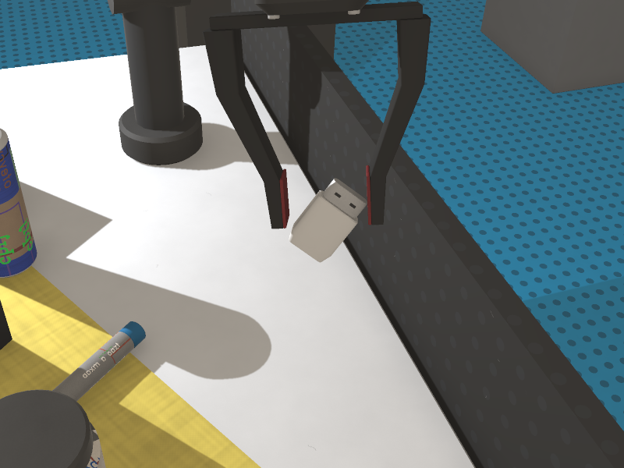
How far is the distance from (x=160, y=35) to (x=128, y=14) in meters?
0.036

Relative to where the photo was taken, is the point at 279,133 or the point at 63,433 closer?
the point at 63,433

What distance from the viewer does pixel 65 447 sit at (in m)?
0.408

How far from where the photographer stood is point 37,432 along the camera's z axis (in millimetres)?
415

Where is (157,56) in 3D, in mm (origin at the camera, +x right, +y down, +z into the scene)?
(-155, -178, 774)

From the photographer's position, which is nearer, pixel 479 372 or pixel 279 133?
pixel 479 372

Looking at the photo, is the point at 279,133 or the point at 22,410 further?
the point at 279,133

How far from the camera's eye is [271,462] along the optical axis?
0.556 m

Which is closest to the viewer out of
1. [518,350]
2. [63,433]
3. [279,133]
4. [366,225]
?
[63,433]

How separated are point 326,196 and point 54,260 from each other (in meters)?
0.424

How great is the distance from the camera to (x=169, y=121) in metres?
0.825

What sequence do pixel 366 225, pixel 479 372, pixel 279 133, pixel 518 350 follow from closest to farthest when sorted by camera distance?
pixel 518 350 → pixel 479 372 → pixel 366 225 → pixel 279 133

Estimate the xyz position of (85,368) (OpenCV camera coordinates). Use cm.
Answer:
(-17.4, 10.3, 59.2)

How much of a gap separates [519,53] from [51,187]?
2366mm

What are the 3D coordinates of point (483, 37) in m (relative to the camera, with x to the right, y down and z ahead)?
(0.674, -0.775, 3.032)

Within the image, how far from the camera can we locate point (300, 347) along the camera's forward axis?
64.3cm

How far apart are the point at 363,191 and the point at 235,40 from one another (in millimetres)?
367

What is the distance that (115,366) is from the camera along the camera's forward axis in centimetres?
61.8

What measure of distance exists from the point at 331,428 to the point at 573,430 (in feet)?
0.641

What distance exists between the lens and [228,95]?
1.147 feet

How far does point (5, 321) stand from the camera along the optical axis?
0.620 meters

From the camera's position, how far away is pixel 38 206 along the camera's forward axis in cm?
77.5

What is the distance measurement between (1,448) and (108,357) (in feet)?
0.651
